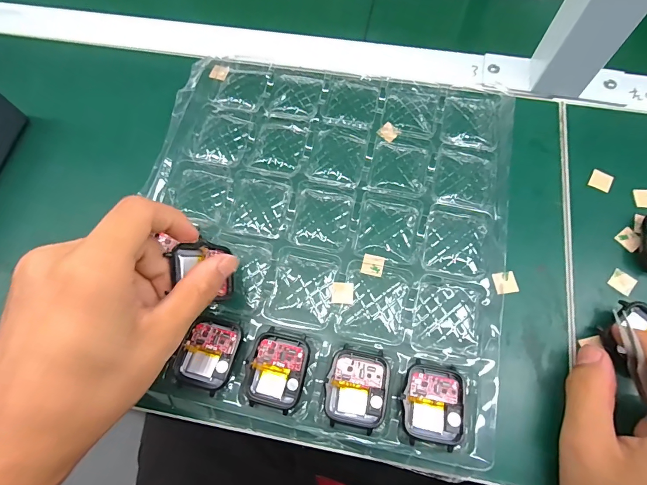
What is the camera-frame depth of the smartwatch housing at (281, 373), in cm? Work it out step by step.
Edge pixels: (287, 334), (268, 406)
Actual size parallel to the image plane ~ 4.8 cm
Size in pixels = sqrt((287 - 268)**2 + (406 - 334)**2) = 74 px
Focal length ~ 350 px
Depth = focal length * actual size / size in pixels = 350 * 4.8 / 74 = 22.7 cm
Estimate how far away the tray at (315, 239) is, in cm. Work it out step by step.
Edge pixels: (330, 74), (333, 451)
Actual size parallel to the image plane ~ 27.9 cm
Size in pixels = sqrt((333 - 330)**2 + (451 - 74)**2) = 377 px
Depth = focal length * actual size / size in pixels = 350 * 27.9 / 377 = 25.9 cm
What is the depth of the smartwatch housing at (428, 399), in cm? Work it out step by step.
Edge pixels: (432, 364), (432, 443)
Actual size parallel to the image plane ~ 4.8 cm
Size in pixels = 443 - 364 = 79 px
Depth = focal length * actual size / size in pixels = 350 * 4.8 / 79 = 21.3 cm
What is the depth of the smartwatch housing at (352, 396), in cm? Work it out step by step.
Edge pixels: (365, 351), (347, 425)
Actual size parallel to the image plane ~ 4.7 cm
Size in pixels = sqrt((365 - 347)**2 + (425 - 351)**2) = 76 px
Depth = focal length * actual size / size in pixels = 350 * 4.7 / 76 = 21.6 cm
